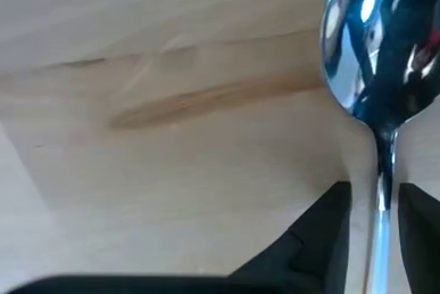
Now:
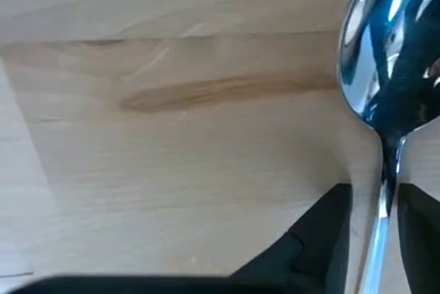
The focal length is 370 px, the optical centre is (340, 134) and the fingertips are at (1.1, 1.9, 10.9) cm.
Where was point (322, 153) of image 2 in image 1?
[316, 153]
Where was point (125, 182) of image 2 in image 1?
[120, 200]
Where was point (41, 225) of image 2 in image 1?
[40, 247]
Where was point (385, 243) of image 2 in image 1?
[388, 235]
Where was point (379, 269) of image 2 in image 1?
[383, 261]
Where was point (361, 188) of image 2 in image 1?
[360, 183]
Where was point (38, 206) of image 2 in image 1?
[38, 231]
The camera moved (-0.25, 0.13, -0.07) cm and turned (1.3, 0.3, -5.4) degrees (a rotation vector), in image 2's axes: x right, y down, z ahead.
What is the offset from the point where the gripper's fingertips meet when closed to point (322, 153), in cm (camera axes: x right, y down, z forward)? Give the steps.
Match in image 1: (316, 153)
Lens distortion: small
Without the rotation = (316, 153) rotated by (-1.3, -0.3, 5.4) degrees = (312, 159)
Shift in x = 312 - 322 = -10 px
Pixels from centre = 312 - 340 = -28 px
Depth = (focal length × move right - pixels from centre × move ahead) / shift = (370 × (-0.25) - (-28) × (-0.07)) / (-10) = (-92.5 - 1.96) / (-10) = -94.46 / (-10) = 9.4 cm
Right of the camera = (x - centre x) × depth / focal length = (322 - 340) × 9.4 / 370 = -0.5 cm
Down from the camera = (y - centre y) × depth / focal length = (153 - 134) × 9.4 / 370 = 0.5 cm
Offset = (right, down, depth) - fingertips = (-0.5, 0.5, 9.4) - (1.1, 1.9, 10.9) = (-1.6, -1.4, -1.5) cm
Would the fingertips close on that exact spot? maybe
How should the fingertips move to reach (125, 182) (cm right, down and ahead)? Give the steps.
Match in image 1: (120, 200)
Lens distortion: small, but the point shifts too little to triangulate reliably
Depth by eye ≈ 9.0 cm
Right of the camera = (x - centre x) × depth / focal length = (125 - 340) × 9.0 / 370 = -5.2 cm
Down from the camera = (y - centre y) × depth / focal length = (182 - 134) × 9.0 / 370 = 1.2 cm
Offset = (right, down, depth) - fingertips = (-5.2, 1.2, 9.0) - (1.1, 1.9, 10.9) = (-6.3, -0.7, -1.9) cm
Would the fingertips close on that exact spot? no
